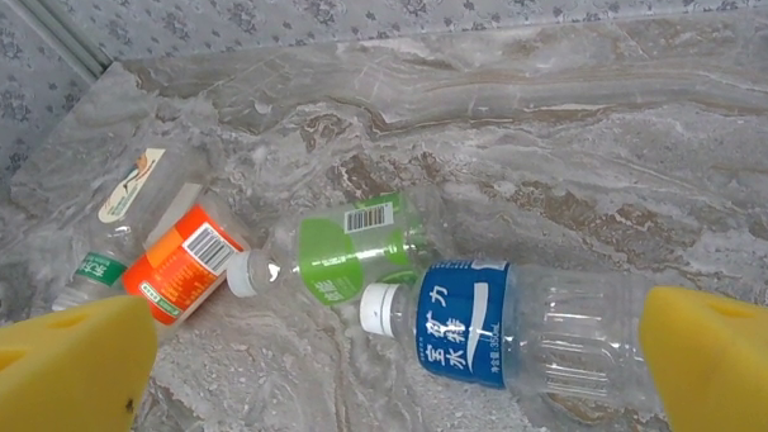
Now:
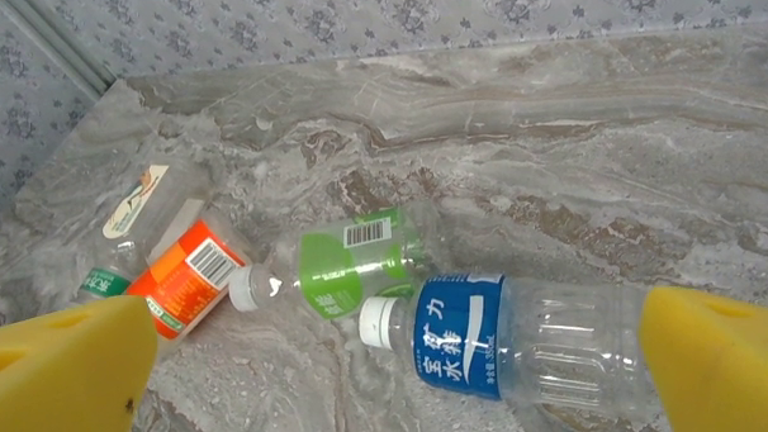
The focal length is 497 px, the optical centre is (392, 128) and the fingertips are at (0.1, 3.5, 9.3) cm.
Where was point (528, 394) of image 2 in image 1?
[533, 383]
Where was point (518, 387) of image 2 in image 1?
[523, 375]
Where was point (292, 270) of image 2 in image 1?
[291, 256]
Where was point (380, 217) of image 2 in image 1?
[382, 202]
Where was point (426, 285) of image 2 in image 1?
[429, 272]
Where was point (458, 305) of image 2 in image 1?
[462, 293]
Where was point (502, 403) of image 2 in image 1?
[506, 392]
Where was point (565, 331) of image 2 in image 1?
[572, 319]
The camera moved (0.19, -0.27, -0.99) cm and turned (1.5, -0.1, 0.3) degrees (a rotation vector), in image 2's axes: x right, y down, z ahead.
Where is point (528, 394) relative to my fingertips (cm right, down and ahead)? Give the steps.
In image 1: (533, 383)
Lens distortion: small
Without the rotation = (533, 383) rotated by (-1.5, 0.1, -0.3) degrees = (537, 399)
Shift in x = 537 - 528 = 9 px, too small to triangulate
Depth by eye ~ 25.2 cm
Right of the camera ~ 7.0 cm
Down from the camera ~ 13.7 cm
Offset = (right, down, depth) - fingertips = (7.0, 13.7, 25.2) - (0.1, 3.5, 9.3) = (6.9, 10.2, 15.9) cm
Between the fingers? no
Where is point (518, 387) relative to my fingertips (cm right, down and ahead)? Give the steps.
In image 1: (523, 375)
Lens distortion: small, but the shift is too small to rely on once the turn is undone
Depth by eye ~ 25.2 cm
Right of the camera ~ 6.5 cm
Down from the camera ~ 13.3 cm
Offset = (right, down, depth) - fingertips = (6.5, 13.3, 25.2) - (0.1, 3.5, 9.3) = (6.4, 9.8, 15.9) cm
Between the fingers? no
